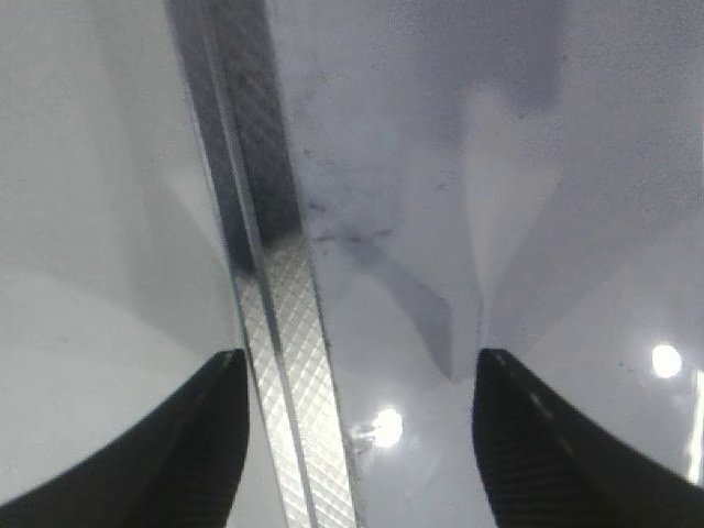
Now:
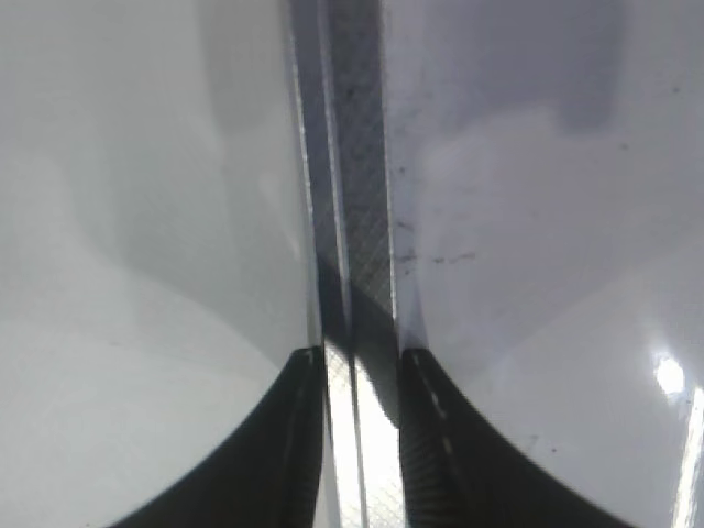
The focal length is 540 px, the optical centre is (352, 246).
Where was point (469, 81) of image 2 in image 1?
[370, 69]
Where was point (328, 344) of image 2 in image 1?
[260, 330]
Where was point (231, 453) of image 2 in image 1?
on the gripper
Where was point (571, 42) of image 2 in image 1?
[463, 28]
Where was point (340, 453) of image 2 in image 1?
[282, 437]
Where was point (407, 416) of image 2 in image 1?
on the gripper
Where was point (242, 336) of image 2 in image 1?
[176, 326]
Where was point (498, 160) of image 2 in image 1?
[407, 142]
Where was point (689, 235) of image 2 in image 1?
[596, 206]
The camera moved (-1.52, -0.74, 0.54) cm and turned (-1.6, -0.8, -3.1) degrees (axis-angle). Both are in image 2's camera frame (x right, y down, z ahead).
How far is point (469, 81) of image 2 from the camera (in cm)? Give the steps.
Match in image 1: (370, 69)
Lens distortion: small
With the camera's turn undone = (370, 69) rotated by (1.6, 0.8, 3.1) degrees = (388, 53)
Shift in x = 388 - 469 = -81 px
Pixels from centre = 388 - 352 = 36 px
Depth = (focal length * move right - pixels from centre * move ahead) / shift = (540 * (-1.52) - 36 * 0.54) / (-81) = (-820.8 - 19.44) / (-81) = -840.24 / (-81) = 10.4 cm
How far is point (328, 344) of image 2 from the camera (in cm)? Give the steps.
Match in image 1: (260, 330)
Lens distortion: small
With the camera's turn undone = (260, 330) rotated by (1.6, 0.8, 3.1) degrees = (264, 310)
Shift in x = 264 - 328 = -64 px
Pixels from centre = 264 - 352 = -88 px
Depth = (focal length * move right - pixels from centre * move ahead) / shift = (540 * (-1.52) - (-88) * 0.54) / (-64) = (-820.8 - (-47.52)) / (-64) = -773.28 / (-64) = 12.1 cm
